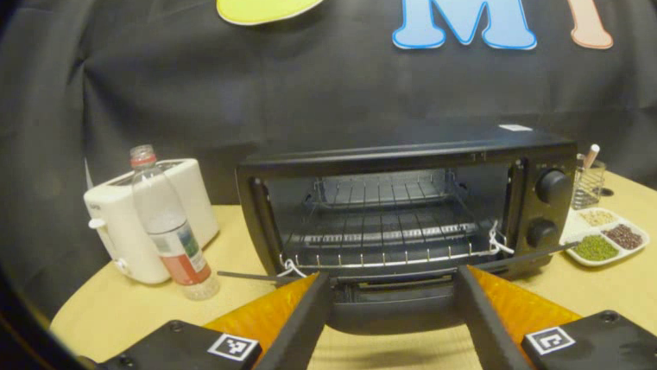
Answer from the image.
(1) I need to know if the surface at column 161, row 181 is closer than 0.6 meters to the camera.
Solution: yep
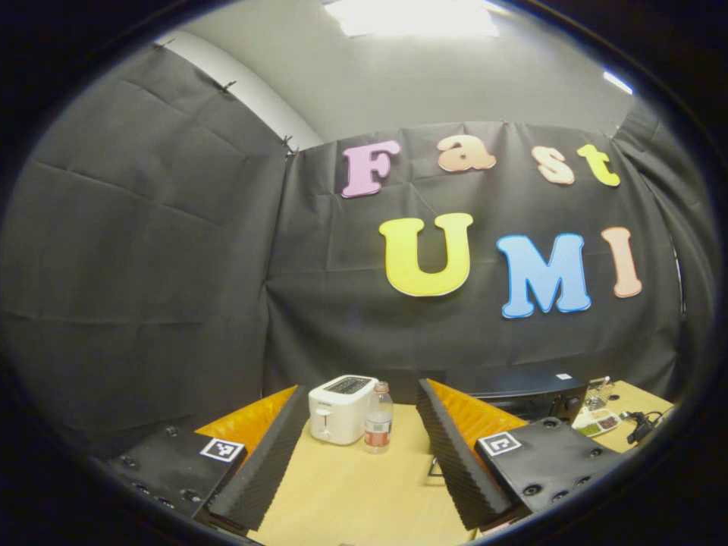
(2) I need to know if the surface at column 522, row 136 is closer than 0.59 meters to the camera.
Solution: nope
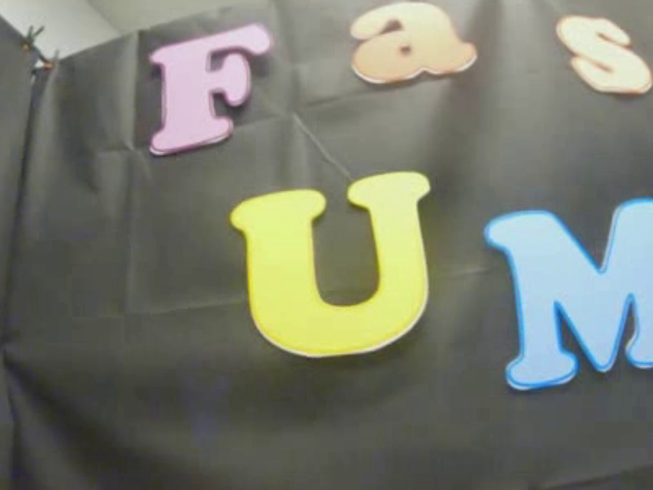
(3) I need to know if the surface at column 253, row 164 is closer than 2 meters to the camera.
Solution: yep
